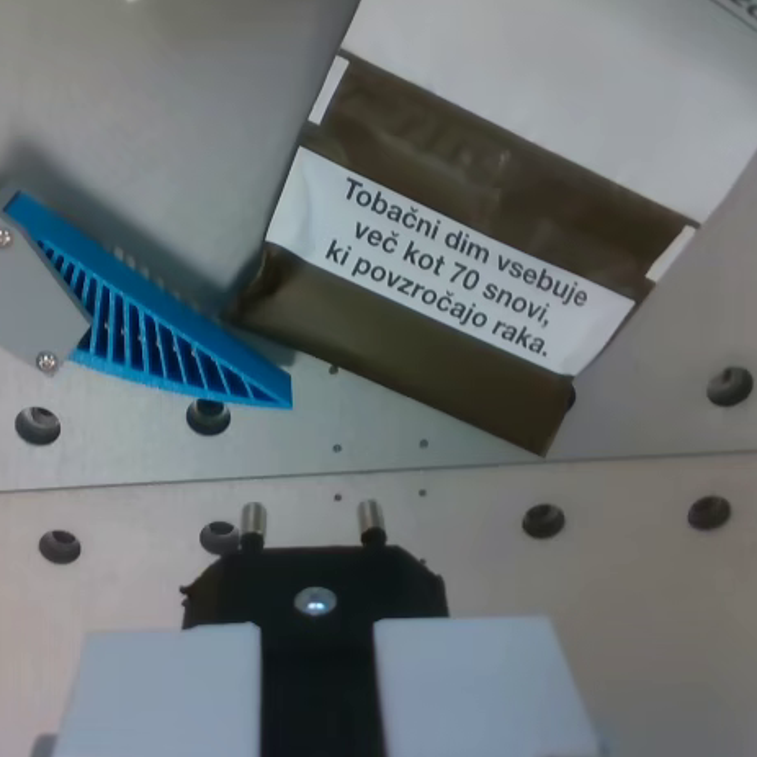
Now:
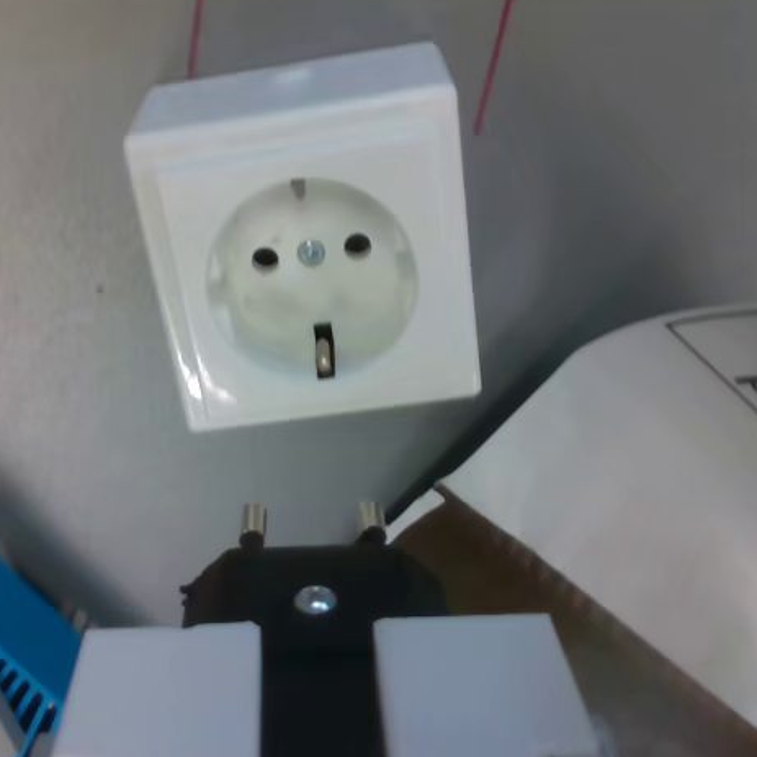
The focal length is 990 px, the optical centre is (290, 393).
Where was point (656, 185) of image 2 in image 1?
out of view
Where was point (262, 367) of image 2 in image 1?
out of view
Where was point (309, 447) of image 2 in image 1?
[246, 56]
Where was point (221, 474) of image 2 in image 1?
[188, 99]
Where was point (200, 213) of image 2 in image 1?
out of view
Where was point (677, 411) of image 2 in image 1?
out of view
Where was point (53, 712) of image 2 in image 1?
[108, 299]
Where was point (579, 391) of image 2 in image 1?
out of view
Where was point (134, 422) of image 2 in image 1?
[113, 70]
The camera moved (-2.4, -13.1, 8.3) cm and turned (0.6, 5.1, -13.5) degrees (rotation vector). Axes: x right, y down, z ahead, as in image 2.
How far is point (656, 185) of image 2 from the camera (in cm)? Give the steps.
In image 1: out of view, so can't triangulate
Estimated depth ≈ 23.1 cm
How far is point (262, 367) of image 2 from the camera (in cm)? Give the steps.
In image 1: out of view, so can't triangulate
Estimated depth ≈ 19.7 cm
